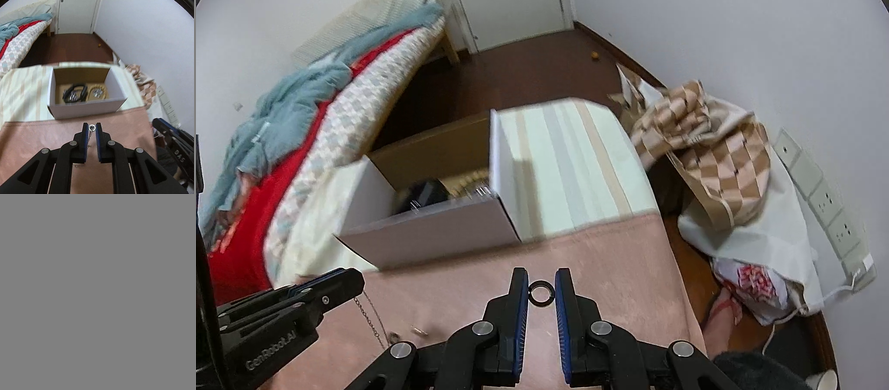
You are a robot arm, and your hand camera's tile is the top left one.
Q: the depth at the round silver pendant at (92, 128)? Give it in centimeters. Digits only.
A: 12.7
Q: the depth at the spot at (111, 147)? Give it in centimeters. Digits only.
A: 6.5
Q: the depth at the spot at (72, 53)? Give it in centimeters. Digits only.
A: 119.1
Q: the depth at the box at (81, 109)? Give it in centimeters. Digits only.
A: 20.2
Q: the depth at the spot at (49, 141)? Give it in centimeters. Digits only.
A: 17.8
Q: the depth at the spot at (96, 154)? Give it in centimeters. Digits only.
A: 18.9
